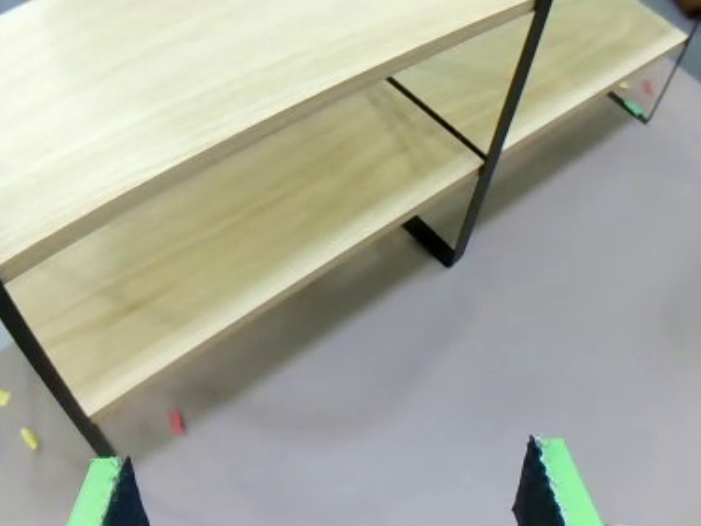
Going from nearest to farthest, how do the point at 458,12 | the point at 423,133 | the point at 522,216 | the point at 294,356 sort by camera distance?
the point at 458,12 < the point at 423,133 < the point at 294,356 < the point at 522,216

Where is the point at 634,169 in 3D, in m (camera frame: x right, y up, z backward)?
(0.375, 0.126, -0.840)

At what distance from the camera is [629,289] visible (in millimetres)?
733

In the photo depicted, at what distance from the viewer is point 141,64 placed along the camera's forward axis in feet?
1.21

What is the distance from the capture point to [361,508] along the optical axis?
573 mm

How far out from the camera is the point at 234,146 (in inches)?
13.74

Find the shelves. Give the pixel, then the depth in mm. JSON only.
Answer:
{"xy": [238, 81], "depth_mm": 366}

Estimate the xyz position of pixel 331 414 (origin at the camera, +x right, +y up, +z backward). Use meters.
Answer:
(-0.017, -0.141, -0.622)

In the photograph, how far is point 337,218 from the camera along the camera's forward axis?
545 mm

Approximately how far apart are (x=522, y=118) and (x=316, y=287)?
26.8cm

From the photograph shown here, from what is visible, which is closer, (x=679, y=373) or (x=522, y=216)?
(x=679, y=373)

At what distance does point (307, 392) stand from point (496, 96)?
343 millimetres

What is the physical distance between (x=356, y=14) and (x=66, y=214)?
220 mm

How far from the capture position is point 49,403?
0.60 m

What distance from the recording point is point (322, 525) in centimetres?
56.2

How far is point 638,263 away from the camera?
2.472 feet

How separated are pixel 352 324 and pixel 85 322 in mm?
285

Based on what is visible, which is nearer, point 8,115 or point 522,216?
point 8,115
